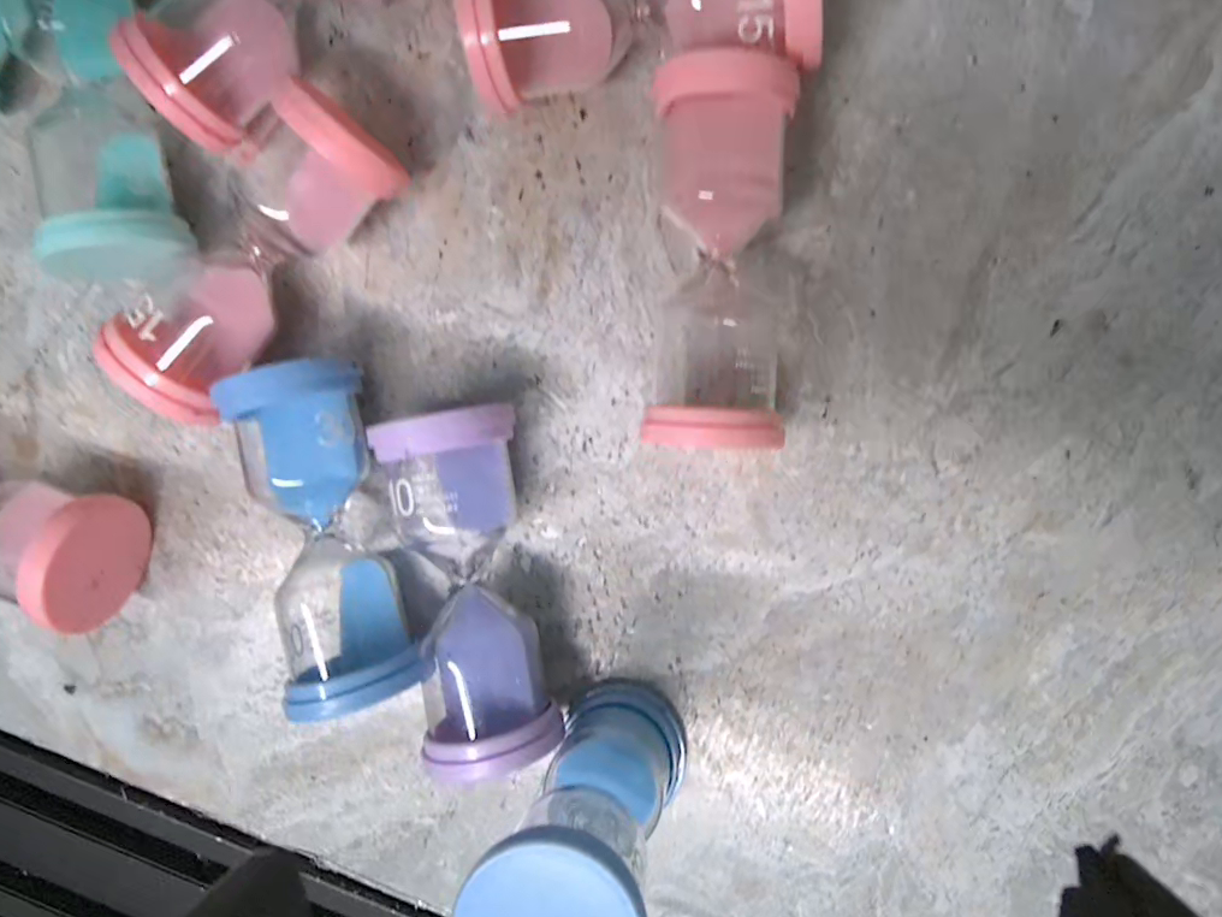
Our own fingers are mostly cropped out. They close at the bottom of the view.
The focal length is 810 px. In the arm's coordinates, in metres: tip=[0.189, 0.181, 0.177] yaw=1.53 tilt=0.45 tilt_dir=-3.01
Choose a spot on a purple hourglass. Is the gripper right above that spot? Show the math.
Purple hourglass: at (439, 490)
Where the gripper would land: (719, 589)
Error right in the image: about -0.086 m
Error up in the image: about 0.033 m
Image right, in the arm's axes = (cos(yaw), sin(yaw)) = (cos(1.53), sin(1.53)) = (0.041, 0.999)
Image up, in the arm's axes = (-sin(yaw), cos(yaw)) = (-0.999, 0.041)
Move = error right * image right + error up * image up = -0.086 * (0.041, 0.999) + 0.033 * (-0.999, 0.041) = (-0.036, -0.085) m
Target = tip + move = (0.189, 0.181) + (-0.036, -0.085) = (0.153, 0.096) m
Length of the move = sqrt((-0.036)^2 + (-0.085)^2) = 0.092 m
Lined up (within 0.02 m)? 0.092 >= 0.02, so no
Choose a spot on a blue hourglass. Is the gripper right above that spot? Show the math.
Blue hourglass: at (581, 841)
Where the gripper would land: (719, 589)
Error right in the image: about -0.030 m
Error up in the image: about -0.040 m
Image right, in the arm's axes = (cos(yaw), sin(yaw)) = (cos(1.53), sin(1.53)) = (0.041, 0.999)
Image up, in the arm's axes = (-sin(yaw), cos(yaw)) = (-0.999, 0.041)
Move = error right * image right + error up * image up = -0.030 * (0.041, 0.999) + (-0.040) * (-0.999, 0.041) = (0.039, -0.032) m
Target = tip + move = (0.189, 0.181) + (0.039, -0.032) = (0.228, 0.149) m
Length of the move = sqrt(0.039^2 + (-0.032)^2) = 0.050 m
Lined up (within 0.02 m)? 0.050 >= 0.02, so no
